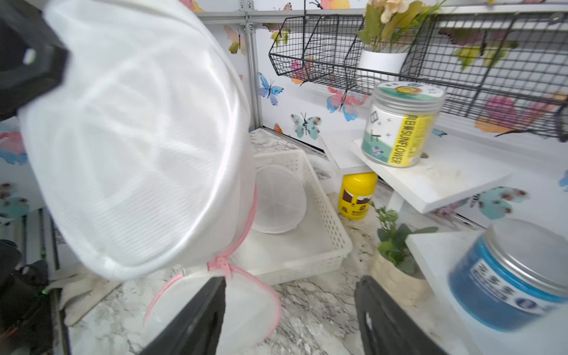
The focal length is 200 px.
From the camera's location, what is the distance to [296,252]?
430 millimetres

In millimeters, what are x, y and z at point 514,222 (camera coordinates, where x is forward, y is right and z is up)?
(188, 217, -40)

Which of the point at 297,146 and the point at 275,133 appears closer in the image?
the point at 297,146

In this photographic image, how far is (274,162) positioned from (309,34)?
366 millimetres

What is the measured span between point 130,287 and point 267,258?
26.9cm

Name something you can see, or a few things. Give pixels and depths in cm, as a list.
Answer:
- yellow jar (358, 195): 43.3 cm
- white plastic basket (332, 221): 42.1 cm

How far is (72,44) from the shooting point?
88 millimetres

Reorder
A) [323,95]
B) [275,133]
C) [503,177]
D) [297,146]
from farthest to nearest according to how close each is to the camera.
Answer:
[275,133]
[297,146]
[323,95]
[503,177]

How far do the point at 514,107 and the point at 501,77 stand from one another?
0.194 ft

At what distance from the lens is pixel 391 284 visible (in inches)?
12.88

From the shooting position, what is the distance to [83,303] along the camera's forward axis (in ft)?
1.180

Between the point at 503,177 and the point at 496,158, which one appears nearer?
the point at 503,177

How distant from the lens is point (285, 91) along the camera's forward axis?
787 millimetres

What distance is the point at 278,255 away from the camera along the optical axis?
1.394ft

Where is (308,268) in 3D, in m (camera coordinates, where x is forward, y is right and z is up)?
(0.355, 0.041, -0.153)

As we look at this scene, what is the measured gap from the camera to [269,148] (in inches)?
30.61

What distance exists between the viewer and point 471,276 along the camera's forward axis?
0.196 metres

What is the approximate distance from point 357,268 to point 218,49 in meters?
0.421
